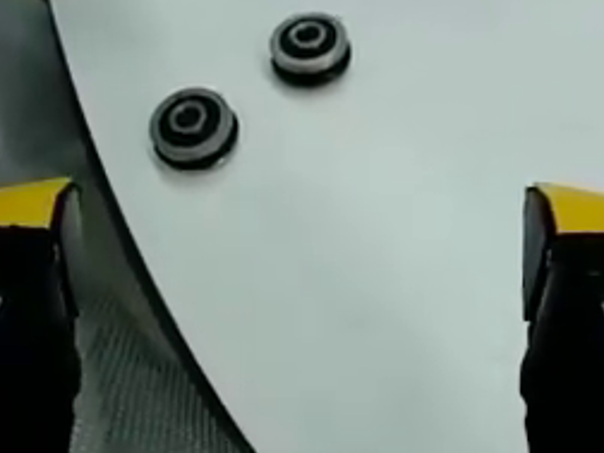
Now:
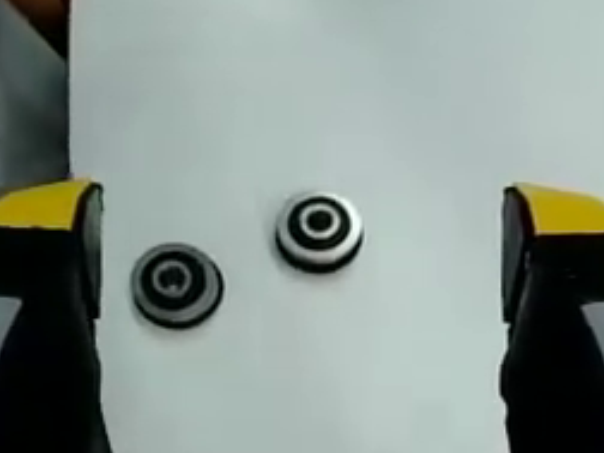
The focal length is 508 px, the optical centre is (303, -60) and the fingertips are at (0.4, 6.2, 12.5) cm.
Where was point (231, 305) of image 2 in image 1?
[245, 137]
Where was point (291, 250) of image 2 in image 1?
[286, 66]
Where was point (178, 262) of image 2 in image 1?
[192, 102]
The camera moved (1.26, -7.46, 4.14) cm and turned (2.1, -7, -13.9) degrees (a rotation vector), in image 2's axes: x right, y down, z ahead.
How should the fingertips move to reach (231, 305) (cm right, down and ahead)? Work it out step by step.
Match in image 1: (245, 137)
Lens distortion: too large to triangulate
Depth by eye ≈ 19.7 cm
Right of the camera ≈ -3.5 cm
Down from the camera ≈ 17.6 cm
From the fingertips = (right, down, depth) − fingertips = (-3.5, 17.6, 19.7) − (0.4, 6.2, 12.5) = (-3.9, 11.4, 7.2) cm
If I closed now, would that point be between the fingertips? no
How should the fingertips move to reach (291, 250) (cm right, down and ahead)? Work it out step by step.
Match in image 1: (286, 66)
Lens distortion: too large to triangulate
Depth by eye ≈ 21.2 cm
Right of the camera ≈ -0.6 cm
Down from the camera ≈ 14.9 cm
From the fingertips = (right, down, depth) − fingertips = (-0.6, 14.9, 21.2) − (0.4, 6.2, 12.5) = (-1.0, 8.7, 8.7) cm
If I closed now, would that point be between the fingertips? no
